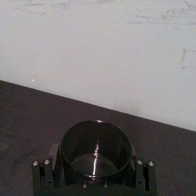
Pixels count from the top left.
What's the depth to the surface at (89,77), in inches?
11.1 in or so.
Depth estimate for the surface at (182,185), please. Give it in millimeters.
That's 197 mm.
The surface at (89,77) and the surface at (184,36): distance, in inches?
The distance is about 5.8 in.
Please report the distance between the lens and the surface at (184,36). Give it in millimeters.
Around 211 mm.
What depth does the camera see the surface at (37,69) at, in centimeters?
It's roughly 30.8 cm from the lens.
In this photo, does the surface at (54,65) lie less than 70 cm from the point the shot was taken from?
Yes
